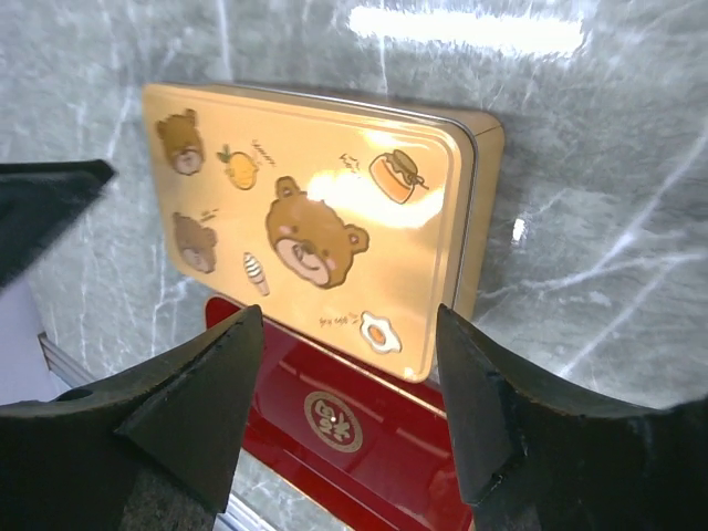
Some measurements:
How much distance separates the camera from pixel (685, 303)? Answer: 173 mm.
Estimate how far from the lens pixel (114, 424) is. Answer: 63 mm.
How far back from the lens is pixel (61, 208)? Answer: 209 mm.
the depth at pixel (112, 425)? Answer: 63 mm.
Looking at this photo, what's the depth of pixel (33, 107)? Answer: 424 mm.
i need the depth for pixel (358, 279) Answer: 194 mm.
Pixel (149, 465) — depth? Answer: 73 mm.
